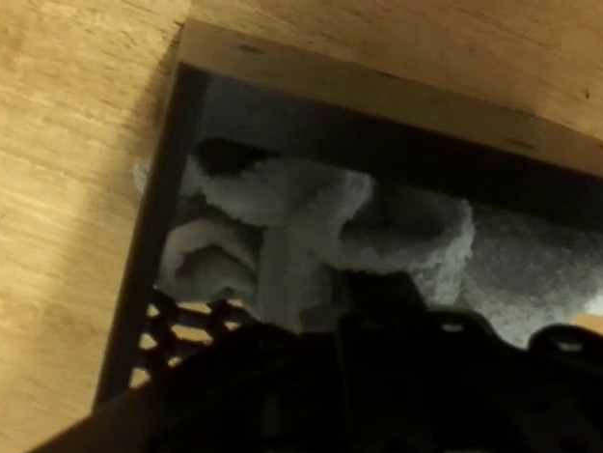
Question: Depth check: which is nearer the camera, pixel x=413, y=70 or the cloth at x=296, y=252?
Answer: cloth at x=296, y=252

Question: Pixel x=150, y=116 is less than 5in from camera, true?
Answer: no

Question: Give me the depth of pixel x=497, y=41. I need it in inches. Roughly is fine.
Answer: 10

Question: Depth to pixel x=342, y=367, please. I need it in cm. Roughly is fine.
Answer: 11

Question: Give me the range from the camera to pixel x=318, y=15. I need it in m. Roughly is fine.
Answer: 0.24

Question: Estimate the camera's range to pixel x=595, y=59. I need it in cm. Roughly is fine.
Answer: 26

